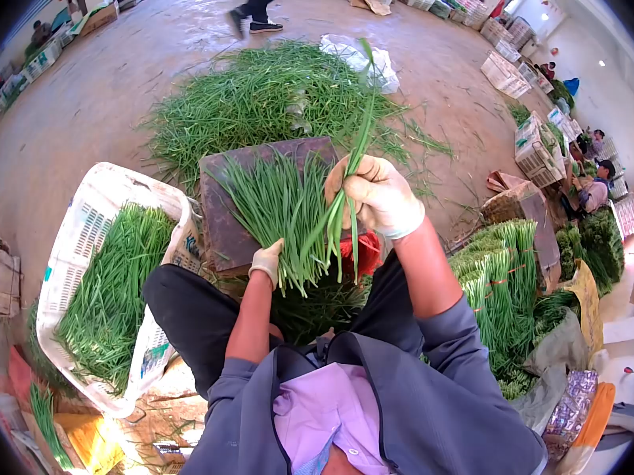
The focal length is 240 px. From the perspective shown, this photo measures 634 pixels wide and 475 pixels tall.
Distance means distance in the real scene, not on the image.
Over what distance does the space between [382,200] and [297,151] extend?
0.555 metres

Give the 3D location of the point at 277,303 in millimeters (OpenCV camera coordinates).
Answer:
(-136, 228, 810)

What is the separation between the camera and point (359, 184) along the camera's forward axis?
250 millimetres

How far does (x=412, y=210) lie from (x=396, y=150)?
101.6 centimetres

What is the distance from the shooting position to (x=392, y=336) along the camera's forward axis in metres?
0.508

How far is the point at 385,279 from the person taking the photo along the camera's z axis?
58.3 centimetres

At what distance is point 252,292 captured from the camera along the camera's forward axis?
1.648 feet

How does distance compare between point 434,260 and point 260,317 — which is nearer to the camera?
point 434,260

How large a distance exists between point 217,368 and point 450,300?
45.2 cm

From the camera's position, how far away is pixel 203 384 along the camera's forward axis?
1.328ft

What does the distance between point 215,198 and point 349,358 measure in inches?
21.47

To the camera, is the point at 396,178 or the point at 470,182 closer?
the point at 396,178

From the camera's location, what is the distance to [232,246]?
62.1cm

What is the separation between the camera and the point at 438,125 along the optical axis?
1.330m

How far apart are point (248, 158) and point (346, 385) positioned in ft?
2.160

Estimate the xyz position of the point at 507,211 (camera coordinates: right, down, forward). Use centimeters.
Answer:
(101.3, -14.3, 99.3)

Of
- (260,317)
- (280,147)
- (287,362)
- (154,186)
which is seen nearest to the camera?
(287,362)

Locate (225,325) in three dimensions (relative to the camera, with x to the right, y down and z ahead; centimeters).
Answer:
(-19.2, 18.4, 45.9)

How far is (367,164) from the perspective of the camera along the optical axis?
266mm

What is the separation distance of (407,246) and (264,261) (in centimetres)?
33.9

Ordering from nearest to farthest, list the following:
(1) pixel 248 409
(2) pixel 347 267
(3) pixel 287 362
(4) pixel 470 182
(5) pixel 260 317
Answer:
(1) pixel 248 409, (3) pixel 287 362, (5) pixel 260 317, (2) pixel 347 267, (4) pixel 470 182

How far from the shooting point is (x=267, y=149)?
0.726 metres
